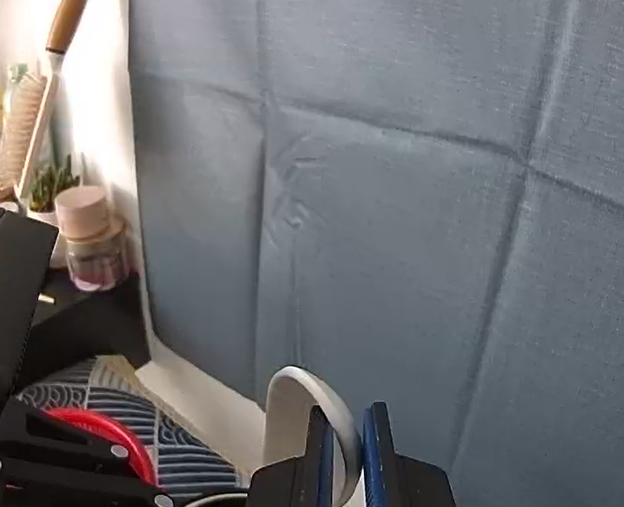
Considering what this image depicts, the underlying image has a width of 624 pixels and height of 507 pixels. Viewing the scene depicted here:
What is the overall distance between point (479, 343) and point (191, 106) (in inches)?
11.46

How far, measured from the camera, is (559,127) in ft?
0.81

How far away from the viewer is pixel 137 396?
513mm

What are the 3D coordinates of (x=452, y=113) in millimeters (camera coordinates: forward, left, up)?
(283, -77, 78)

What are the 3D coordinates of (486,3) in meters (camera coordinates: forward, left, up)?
(0.249, -0.090, 0.133)

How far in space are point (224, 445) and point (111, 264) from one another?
9.14 inches

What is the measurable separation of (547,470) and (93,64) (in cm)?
55.6

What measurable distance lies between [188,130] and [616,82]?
0.33 meters

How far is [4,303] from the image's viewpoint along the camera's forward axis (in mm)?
89

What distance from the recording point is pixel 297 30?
1.086 ft

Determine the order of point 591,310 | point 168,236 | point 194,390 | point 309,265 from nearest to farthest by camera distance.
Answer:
point 591,310
point 309,265
point 168,236
point 194,390

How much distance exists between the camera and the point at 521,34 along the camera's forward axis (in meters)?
0.24

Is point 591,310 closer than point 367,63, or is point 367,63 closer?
point 591,310

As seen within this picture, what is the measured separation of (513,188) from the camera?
0.27m

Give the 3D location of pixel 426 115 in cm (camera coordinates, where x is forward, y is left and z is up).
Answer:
(29.4, -6.4, 7.9)

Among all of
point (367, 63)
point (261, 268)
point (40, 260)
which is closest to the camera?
point (40, 260)

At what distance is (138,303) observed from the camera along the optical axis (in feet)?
1.98

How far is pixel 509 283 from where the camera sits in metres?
0.29

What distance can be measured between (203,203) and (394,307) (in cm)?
20.0

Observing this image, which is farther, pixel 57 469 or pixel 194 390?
pixel 194 390

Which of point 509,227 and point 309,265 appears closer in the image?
point 509,227

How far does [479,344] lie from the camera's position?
12.69 inches

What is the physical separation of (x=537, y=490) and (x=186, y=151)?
390 millimetres
